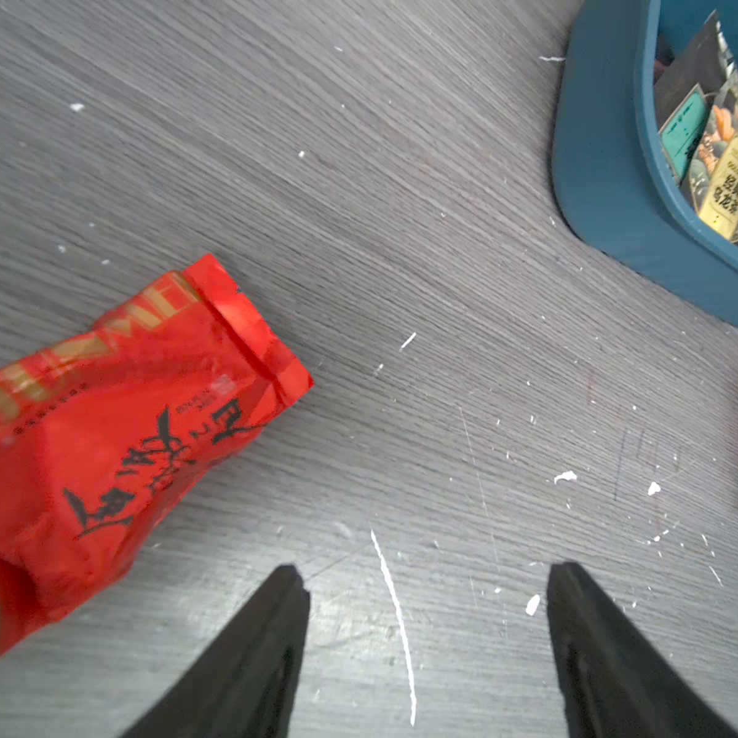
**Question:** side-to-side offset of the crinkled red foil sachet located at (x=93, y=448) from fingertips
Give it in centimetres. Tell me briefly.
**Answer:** It's 8.3 cm to the left.

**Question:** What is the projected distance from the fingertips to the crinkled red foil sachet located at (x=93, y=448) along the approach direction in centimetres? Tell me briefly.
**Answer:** 2.3 cm forward.

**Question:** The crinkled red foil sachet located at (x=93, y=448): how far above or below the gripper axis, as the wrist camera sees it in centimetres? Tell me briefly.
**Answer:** Looks like 2.1 cm up.

